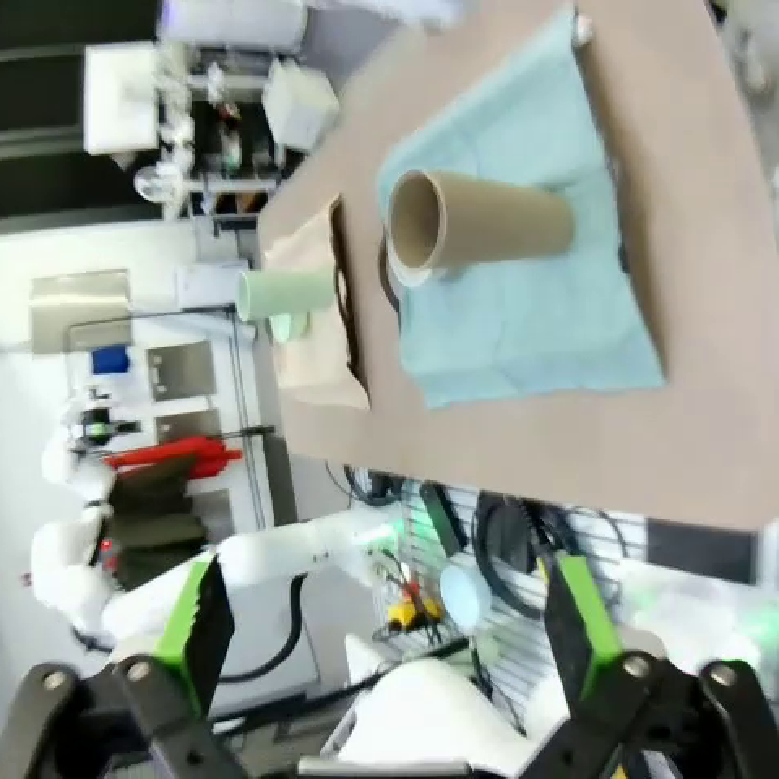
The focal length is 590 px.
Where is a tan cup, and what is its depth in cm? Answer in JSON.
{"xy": [479, 219], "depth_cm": 45.2}
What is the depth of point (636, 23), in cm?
40.3
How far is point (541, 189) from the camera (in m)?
0.528
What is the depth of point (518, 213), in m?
0.475
